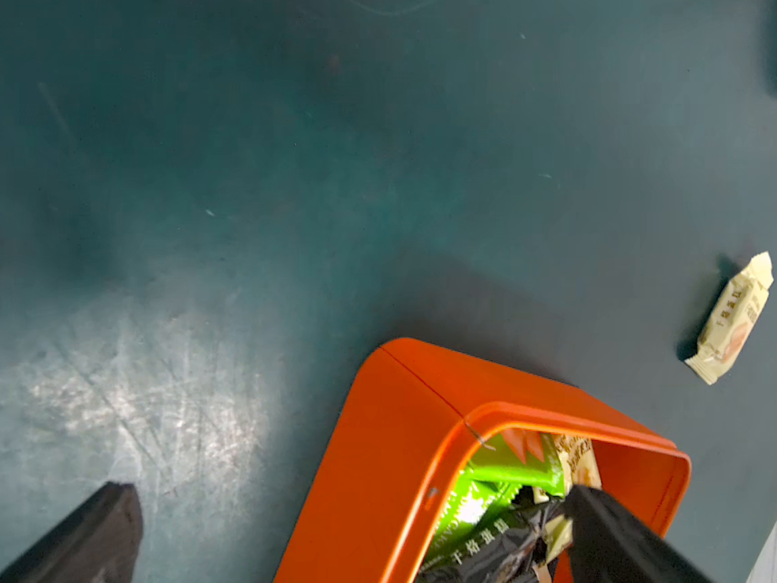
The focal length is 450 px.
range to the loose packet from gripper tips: 34.3 cm
